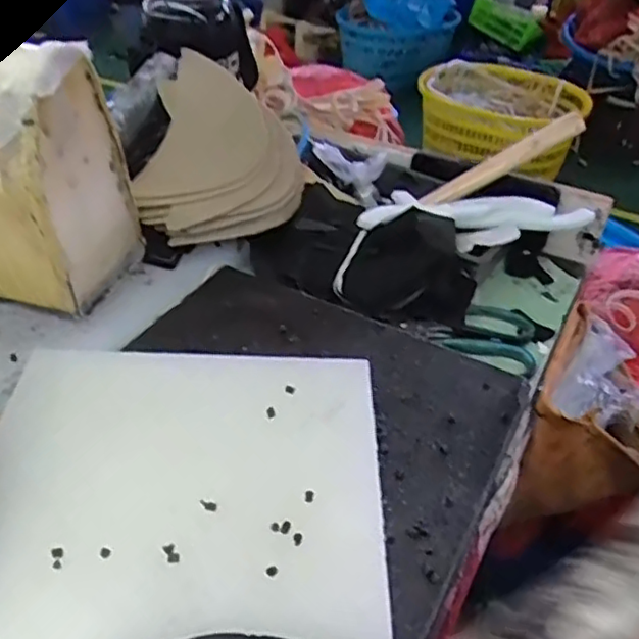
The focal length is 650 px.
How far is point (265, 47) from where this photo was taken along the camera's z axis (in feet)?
3.235

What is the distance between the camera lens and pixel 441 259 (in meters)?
0.590

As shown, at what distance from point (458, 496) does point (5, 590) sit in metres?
0.272

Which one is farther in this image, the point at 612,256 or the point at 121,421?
the point at 612,256

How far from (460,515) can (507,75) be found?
7.640ft

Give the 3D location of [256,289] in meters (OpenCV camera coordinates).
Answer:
(-0.058, -0.028, 0.594)

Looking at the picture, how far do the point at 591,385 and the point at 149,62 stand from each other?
54.7 cm

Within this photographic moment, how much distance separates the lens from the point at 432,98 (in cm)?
229.7

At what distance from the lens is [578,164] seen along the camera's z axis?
8.511 feet

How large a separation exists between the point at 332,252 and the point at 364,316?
8.2cm

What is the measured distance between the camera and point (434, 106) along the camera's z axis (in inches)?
92.43

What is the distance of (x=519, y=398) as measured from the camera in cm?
50.0

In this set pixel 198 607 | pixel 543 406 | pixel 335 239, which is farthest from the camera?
pixel 335 239

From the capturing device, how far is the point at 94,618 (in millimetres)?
328

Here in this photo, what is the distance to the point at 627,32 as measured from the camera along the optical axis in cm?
201.9

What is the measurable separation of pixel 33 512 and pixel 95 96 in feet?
1.071

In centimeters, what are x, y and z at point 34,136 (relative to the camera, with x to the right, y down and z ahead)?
(-20.1, -12.9, 45.4)

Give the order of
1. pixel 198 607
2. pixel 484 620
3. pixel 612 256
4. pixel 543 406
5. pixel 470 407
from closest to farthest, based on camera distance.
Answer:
1. pixel 198 607
2. pixel 470 407
3. pixel 543 406
4. pixel 612 256
5. pixel 484 620

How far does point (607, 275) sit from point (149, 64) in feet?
2.247

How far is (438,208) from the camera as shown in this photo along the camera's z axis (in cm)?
63.2

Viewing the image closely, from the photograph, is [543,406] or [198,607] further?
[543,406]

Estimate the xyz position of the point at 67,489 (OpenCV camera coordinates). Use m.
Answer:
(-0.152, 0.103, 0.390)

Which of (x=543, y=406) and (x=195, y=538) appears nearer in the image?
(x=195, y=538)
